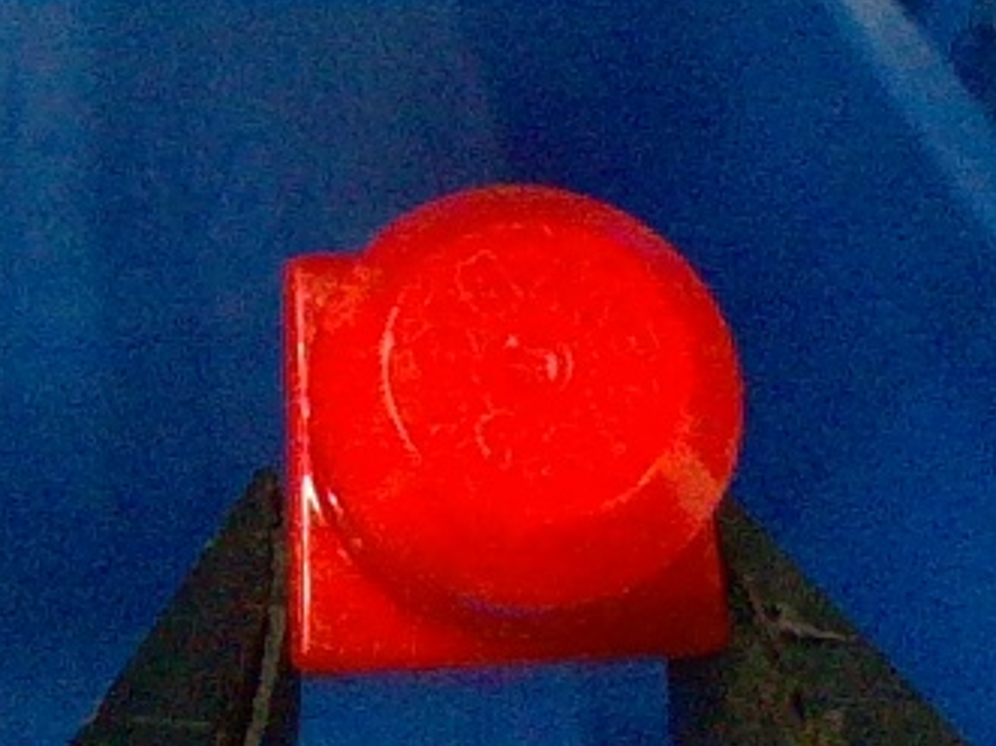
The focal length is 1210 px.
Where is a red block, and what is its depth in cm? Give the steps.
Pixel: (504, 428)
Endpoints: (516, 188), (516, 666)
Apparent span = 666 - 188 = 478 px
Real span ≈ 3.3 cm
Distance from the camera = focal length * real span / apparent span = 1210 * 3.3 / 478 = 8.4 cm
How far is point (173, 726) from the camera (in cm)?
7.0
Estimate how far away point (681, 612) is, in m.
0.08
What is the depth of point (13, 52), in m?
0.48
